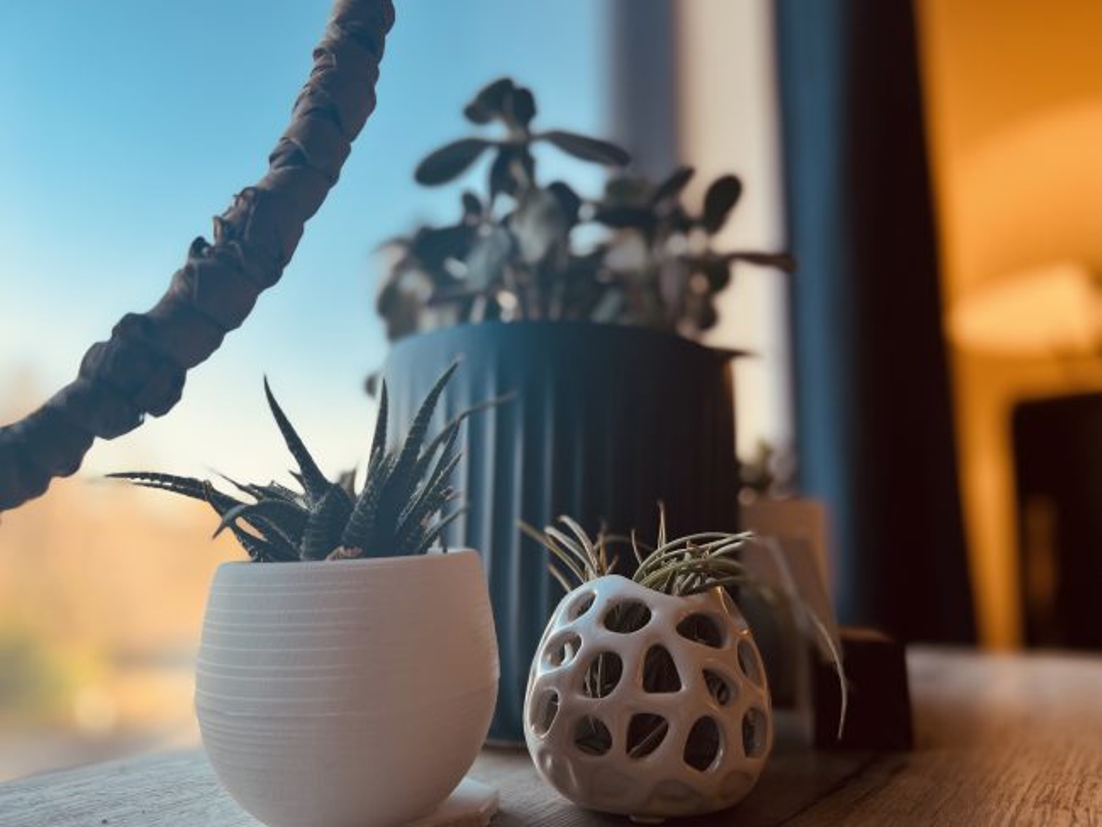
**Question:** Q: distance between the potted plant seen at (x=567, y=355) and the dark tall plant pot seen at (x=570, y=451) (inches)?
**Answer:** ~1.5 inches

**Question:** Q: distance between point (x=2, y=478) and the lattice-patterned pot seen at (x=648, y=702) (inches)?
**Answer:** ~8.3 inches

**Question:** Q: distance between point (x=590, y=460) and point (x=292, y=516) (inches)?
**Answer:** ~5.3 inches

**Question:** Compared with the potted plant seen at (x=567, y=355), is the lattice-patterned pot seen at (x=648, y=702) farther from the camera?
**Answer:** no

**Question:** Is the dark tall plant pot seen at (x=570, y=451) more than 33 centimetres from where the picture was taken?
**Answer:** yes

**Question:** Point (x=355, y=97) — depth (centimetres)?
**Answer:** ~39.0 centimetres

